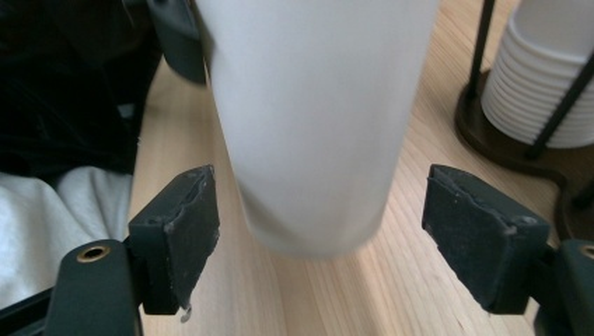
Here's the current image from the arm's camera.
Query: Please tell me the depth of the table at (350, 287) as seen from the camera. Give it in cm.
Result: Roughly 18.1 centimeters from the viewpoint.
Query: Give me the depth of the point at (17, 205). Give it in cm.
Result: 22.0 centimeters or so.
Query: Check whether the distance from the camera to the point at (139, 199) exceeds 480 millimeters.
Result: No
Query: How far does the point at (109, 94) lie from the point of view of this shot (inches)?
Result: That's 12.5 inches.
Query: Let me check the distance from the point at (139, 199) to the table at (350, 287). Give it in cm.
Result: About 19.2 centimeters apart.
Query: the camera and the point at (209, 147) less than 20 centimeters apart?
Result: No
